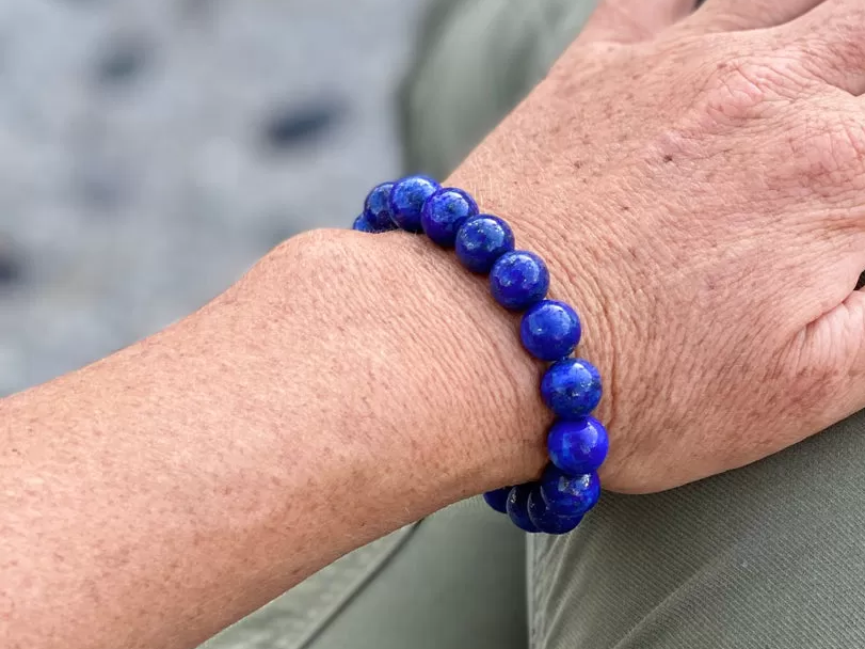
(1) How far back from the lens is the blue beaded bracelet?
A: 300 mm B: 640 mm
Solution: A
